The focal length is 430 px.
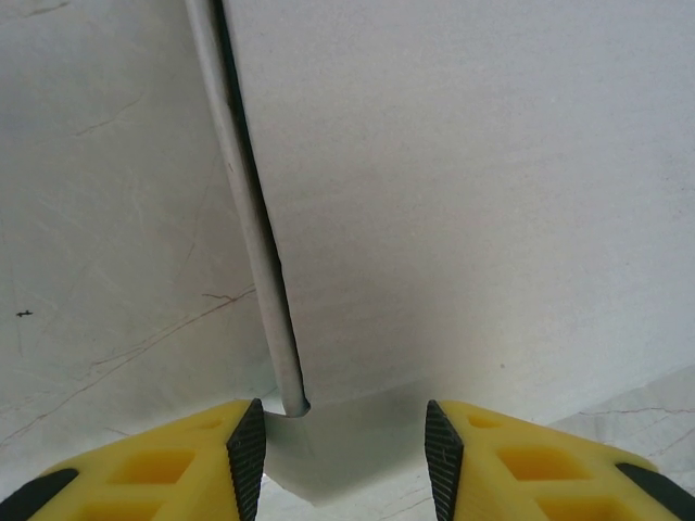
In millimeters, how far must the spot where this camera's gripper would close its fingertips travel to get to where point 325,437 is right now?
24

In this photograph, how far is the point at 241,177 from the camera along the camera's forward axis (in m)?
0.110

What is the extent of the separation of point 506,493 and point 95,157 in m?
0.109

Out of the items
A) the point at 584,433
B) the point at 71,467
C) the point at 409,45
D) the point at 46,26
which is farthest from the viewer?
the point at 584,433

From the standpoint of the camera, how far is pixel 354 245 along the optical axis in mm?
114

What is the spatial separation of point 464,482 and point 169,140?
0.324 ft

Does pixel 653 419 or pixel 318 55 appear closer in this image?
pixel 318 55

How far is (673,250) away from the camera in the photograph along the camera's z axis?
0.482 ft

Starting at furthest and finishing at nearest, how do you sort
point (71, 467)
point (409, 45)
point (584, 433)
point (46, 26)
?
point (584, 433) > point (409, 45) > point (46, 26) > point (71, 467)

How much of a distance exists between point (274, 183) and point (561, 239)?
0.312 ft

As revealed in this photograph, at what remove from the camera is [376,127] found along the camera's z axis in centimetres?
11.6

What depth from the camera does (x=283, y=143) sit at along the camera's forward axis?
0.355ft

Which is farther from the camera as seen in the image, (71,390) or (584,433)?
(584,433)

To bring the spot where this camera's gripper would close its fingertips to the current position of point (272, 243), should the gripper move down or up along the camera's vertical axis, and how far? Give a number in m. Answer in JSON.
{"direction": "up", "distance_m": 0.040}

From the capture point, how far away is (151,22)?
10.3 centimetres

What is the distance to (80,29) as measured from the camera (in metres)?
0.099

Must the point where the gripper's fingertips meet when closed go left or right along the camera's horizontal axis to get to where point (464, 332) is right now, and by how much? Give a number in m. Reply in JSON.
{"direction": "right", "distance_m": 0.036}

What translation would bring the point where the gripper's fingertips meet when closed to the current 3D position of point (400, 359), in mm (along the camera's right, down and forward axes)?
(16, -8, 27)

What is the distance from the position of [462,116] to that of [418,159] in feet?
0.068

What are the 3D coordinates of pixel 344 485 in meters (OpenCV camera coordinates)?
(0.001, 0.063, 0.119)

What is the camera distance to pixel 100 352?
0.107 m

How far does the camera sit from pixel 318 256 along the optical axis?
11.1 cm

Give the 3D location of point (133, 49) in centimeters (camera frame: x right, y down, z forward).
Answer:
(-5.1, -5.2, 10.3)

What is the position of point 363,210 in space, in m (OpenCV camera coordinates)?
(0.006, -0.014, 0.115)

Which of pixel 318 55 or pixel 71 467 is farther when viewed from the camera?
pixel 318 55

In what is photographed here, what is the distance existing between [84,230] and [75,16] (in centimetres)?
5.0

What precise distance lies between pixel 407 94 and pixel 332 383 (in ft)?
0.270
